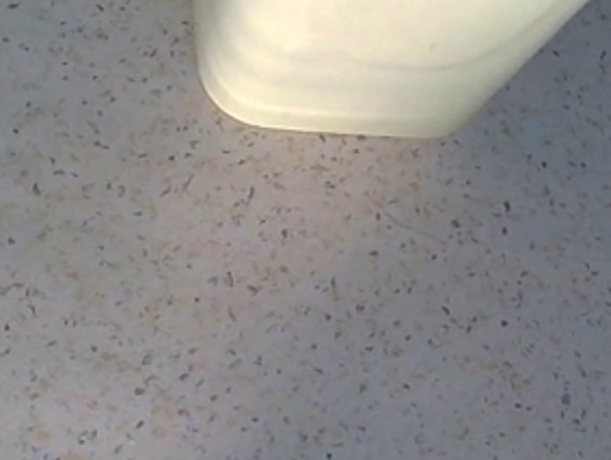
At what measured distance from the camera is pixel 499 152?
365 mm

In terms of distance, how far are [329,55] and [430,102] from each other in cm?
5.3

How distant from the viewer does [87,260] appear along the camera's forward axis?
0.975 feet

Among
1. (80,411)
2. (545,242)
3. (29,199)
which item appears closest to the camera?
(80,411)

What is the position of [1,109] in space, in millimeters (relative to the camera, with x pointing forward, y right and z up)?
(310, -108, 42)

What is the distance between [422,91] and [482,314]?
9.0 cm

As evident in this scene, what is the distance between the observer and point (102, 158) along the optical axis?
31.3cm

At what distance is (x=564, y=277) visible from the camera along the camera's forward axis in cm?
35.0

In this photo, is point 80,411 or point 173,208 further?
point 173,208

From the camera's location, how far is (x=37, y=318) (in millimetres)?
284

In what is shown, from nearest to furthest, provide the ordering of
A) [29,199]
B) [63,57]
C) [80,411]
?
[80,411], [29,199], [63,57]

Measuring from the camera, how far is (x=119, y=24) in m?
0.34

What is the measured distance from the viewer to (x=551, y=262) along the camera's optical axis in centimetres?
35.1

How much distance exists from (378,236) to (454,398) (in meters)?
0.07

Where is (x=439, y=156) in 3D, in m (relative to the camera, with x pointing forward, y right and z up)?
(0.355, 0.056, 0.030)

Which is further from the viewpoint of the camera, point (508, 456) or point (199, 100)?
point (199, 100)

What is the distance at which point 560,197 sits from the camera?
1.198ft

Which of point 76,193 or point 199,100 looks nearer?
point 76,193

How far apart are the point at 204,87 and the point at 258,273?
7.7cm

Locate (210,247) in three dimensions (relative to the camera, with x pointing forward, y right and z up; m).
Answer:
(0.312, -0.035, -0.007)

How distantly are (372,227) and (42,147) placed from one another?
126 millimetres

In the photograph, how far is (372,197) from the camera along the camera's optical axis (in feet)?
1.11
